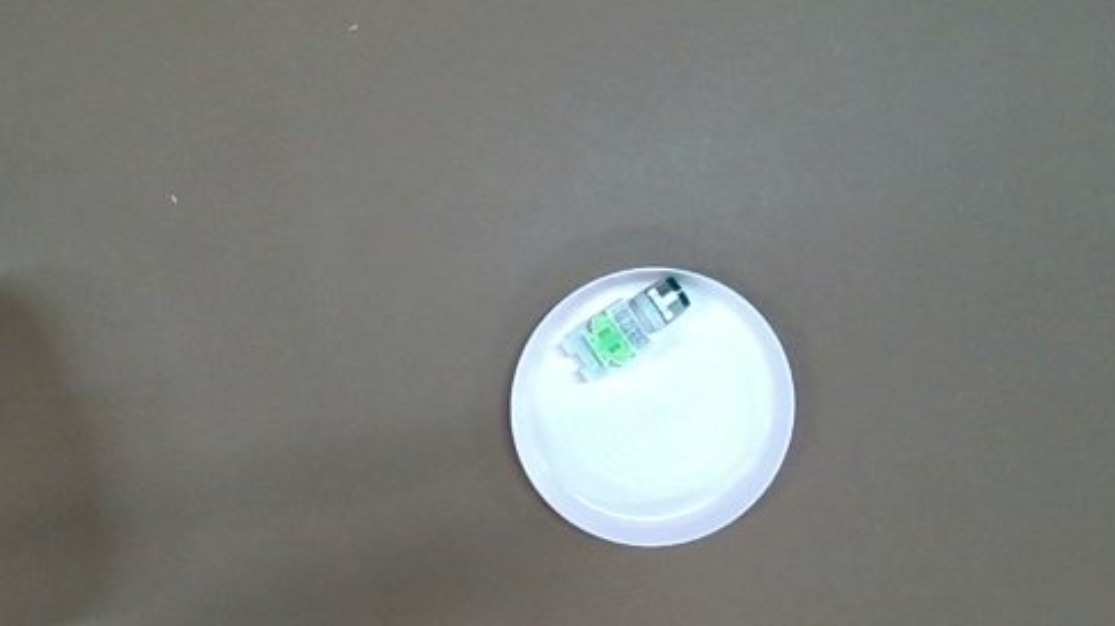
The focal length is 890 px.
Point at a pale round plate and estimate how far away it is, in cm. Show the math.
Location: (657, 452)
Endpoints: (510, 407), (794, 407)
Span in pixels = 794 − 510 = 284 px
Physical span ≈ 18.6 cm
Distance from the camera = focal length × physical span / span in pixels = 890 × 18.6 / 284 = 58.3 cm
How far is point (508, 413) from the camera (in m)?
0.607
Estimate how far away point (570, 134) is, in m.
0.580
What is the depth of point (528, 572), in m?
0.620
